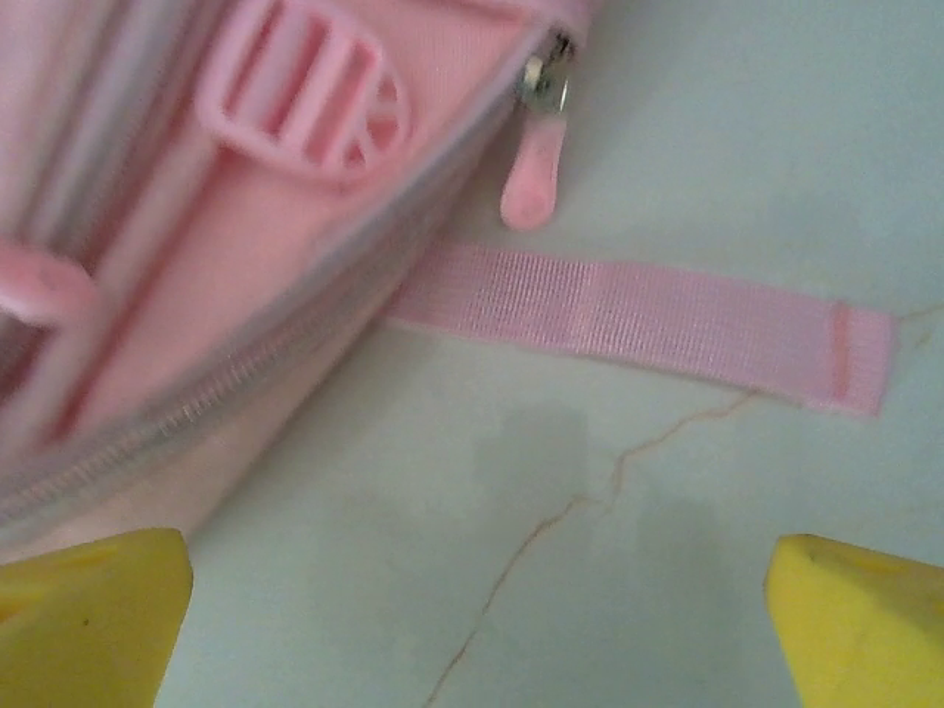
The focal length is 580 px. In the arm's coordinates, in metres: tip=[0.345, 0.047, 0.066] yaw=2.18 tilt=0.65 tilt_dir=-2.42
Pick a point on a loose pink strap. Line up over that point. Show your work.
Loose pink strap: pixel (649, 317)
Spot straight below the gripper: (492, 529)
Offset right in the image ≈ 0.039 m
Offset up in the image ≈ 0.052 m
Image right, in the arm's axes = (cos(yaw), sin(yaw)) = (cos(2.18), sin(2.18)) = (-0.572, 0.820)
Image up, in the arm's axes = (-sin(yaw), cos(yaw)) = (-0.820, -0.572)
Move = offset right × image right + offset up × image up = 0.039 × (-0.572, 0.820) + 0.052 × (-0.820, -0.572) = (-0.065, 0.002) m
Target = tip + move = (0.345, 0.047) + (-0.065, 0.002) = (0.280, 0.049) m
Length of the move = √((-0.065)² + 0.002²) = 0.065 m
Lined up to begin with (within 0.02 m)? 0.065 ≥ 0.02, so no
